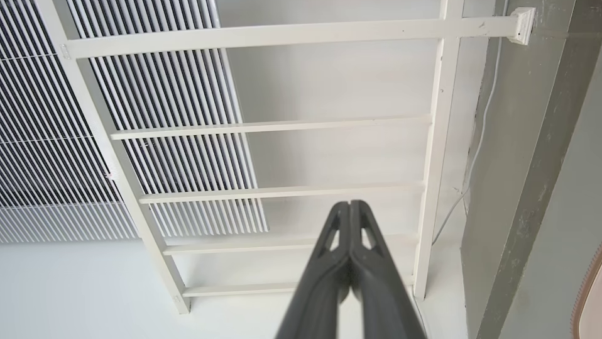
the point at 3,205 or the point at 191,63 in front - The point at 191,63
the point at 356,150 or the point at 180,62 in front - The point at 180,62
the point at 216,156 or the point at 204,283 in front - The point at 216,156
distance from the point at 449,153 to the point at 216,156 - 0.762 m
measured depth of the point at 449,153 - 1.025 m
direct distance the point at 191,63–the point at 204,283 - 0.763 m
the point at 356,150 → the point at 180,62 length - 0.588 m
